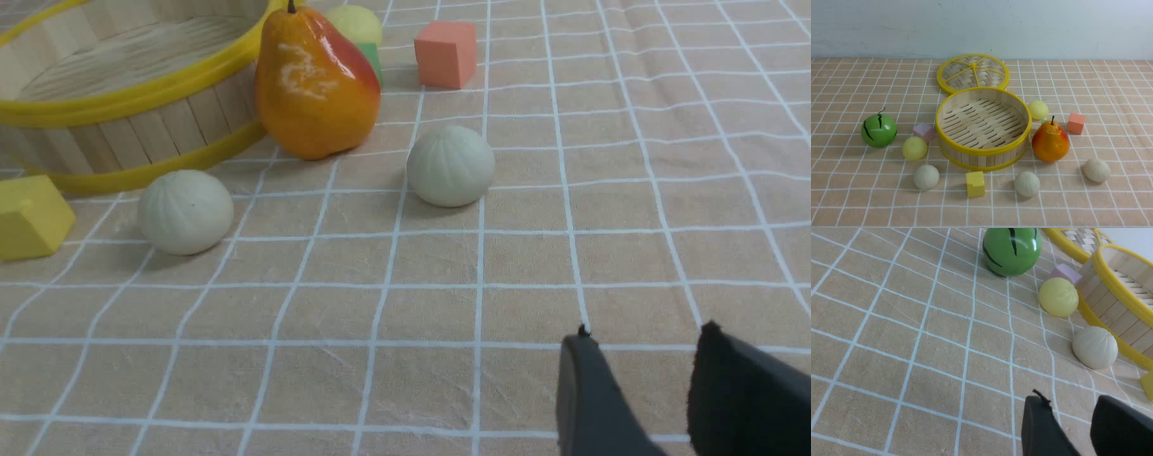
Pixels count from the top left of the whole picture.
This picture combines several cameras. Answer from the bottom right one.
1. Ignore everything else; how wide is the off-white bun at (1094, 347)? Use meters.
about 0.054 meters
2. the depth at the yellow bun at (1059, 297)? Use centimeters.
about 36.0 centimeters
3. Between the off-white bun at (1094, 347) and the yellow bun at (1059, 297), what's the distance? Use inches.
about 3.0 inches
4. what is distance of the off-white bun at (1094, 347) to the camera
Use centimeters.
about 32.2 centimeters
